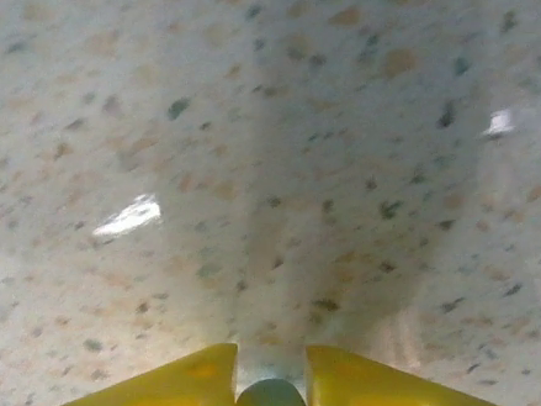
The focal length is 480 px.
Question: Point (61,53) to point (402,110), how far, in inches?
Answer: 1.8 in.

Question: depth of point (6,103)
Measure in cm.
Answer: 6.8 cm.

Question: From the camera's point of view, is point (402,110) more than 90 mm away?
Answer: No.

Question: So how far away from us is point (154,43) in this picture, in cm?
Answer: 6.1 cm.

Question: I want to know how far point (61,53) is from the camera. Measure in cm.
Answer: 6.3 cm.

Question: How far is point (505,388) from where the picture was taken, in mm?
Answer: 96 mm.

